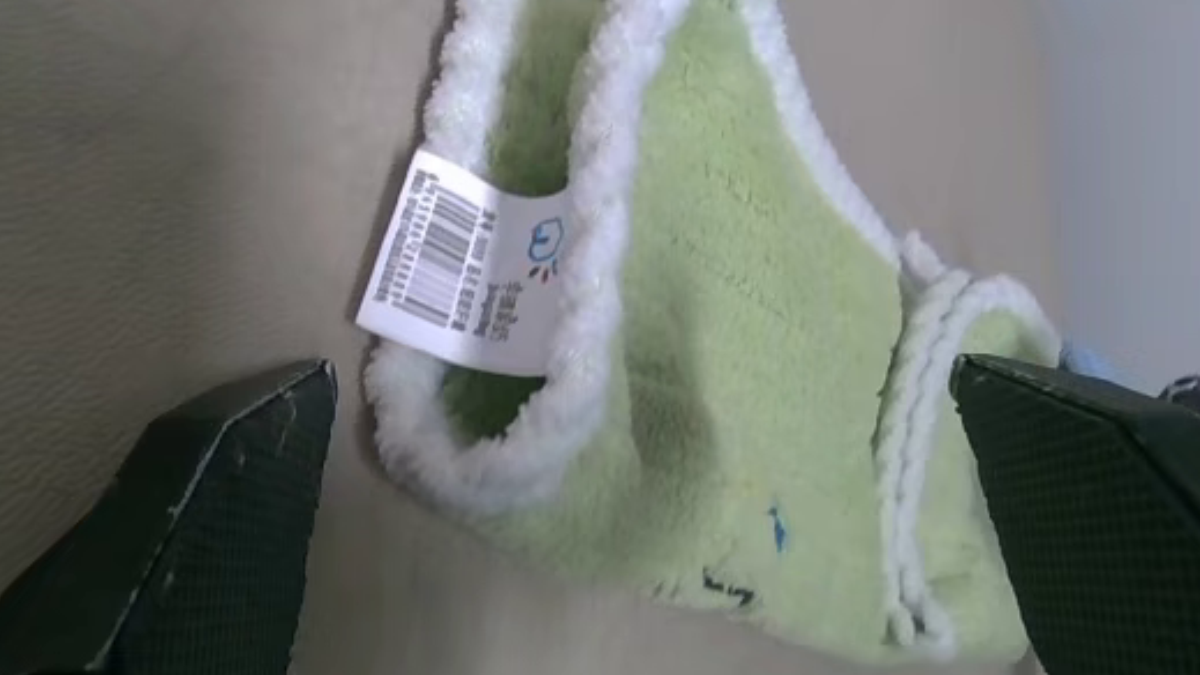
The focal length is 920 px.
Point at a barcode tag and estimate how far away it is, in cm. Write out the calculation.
Location: (463, 260)
Endpoints: (380, 241), (556, 291)
Span in pixels = sqrt((556 - 380)**2 + (291 - 241)**2) = 183 px
Physical span ~ 2.2 cm
Distance from the camera = focal length * physical span / span in pixels = 920 * 2.2 / 183 = 11.1 cm
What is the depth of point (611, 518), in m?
0.122
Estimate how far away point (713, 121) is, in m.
0.148
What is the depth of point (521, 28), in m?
0.126
